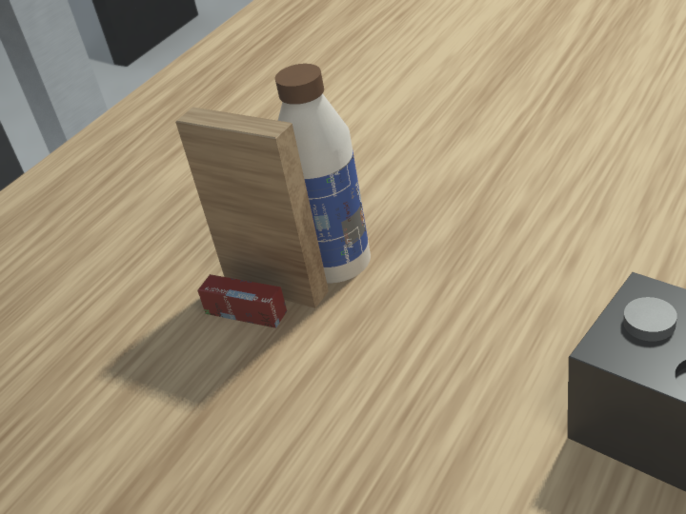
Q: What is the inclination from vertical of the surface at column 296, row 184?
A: About 0 degrees
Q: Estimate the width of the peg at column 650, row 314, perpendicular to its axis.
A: About 2.7 cm
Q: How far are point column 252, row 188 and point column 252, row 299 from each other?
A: About 7.9 cm
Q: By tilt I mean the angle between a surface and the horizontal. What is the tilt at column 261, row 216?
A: About 90 degrees
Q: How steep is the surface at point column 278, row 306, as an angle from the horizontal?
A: About 90 degrees
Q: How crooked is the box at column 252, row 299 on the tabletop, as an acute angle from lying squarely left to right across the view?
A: About 23 degrees
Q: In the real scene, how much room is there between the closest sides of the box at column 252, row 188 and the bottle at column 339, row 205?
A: About 0.7 cm
